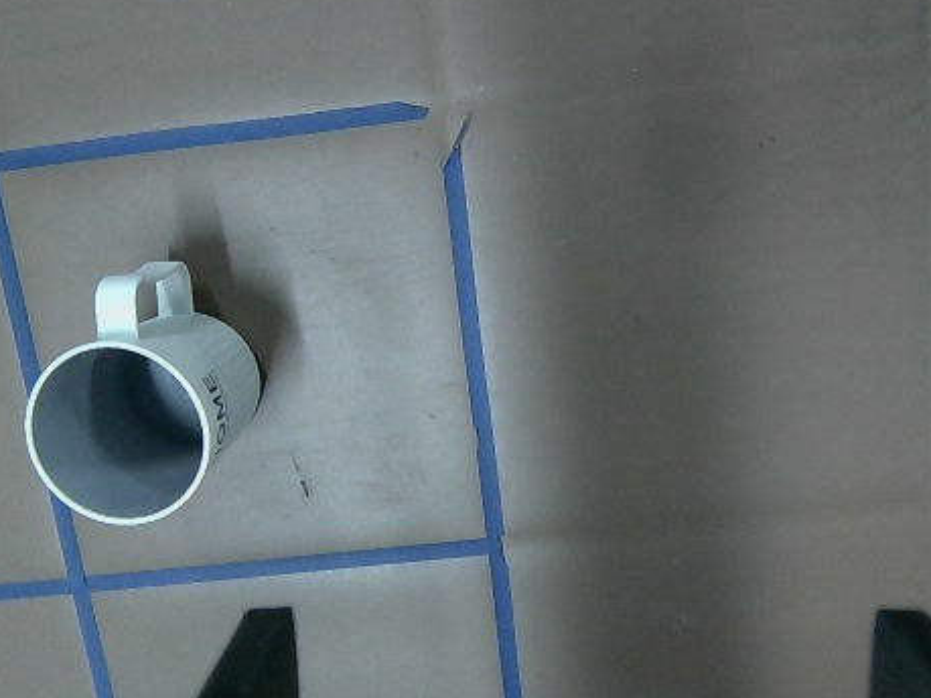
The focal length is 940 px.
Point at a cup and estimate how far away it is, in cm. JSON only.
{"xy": [130, 416], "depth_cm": 50.1}
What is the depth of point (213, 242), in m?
0.49
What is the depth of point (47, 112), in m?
0.48
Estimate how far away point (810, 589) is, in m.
0.52
